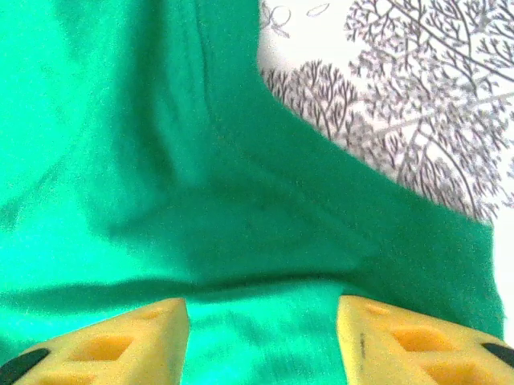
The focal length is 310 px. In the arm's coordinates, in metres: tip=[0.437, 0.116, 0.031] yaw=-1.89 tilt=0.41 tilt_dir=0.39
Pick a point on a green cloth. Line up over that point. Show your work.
Green cloth: at (159, 178)
Where the gripper would land: (271, 297)
Gap right in the image ≈ -0.038 m
Gap up in the image ≈ 0.039 m
Image right, in the arm's axes = (cos(yaw), sin(yaw)) = (cos(-1.89), sin(-1.89)) = (-0.314, -0.949)
Image up, in the arm's axes = (-sin(yaw), cos(yaw)) = (0.949, -0.314)
Move = gap right * image right + gap up * image up = -0.038 * (-0.314, -0.949) + 0.039 * (0.949, -0.314) = (0.049, 0.024) m
New position = tip + move = (0.437, 0.116) + (0.049, 0.024) = (0.486, 0.140) m
Length of the move = sqrt(0.049^2 + 0.024^2) = 0.055 m
Lined up already (within 0.02 m)? 0.055 >= 0.02, so no
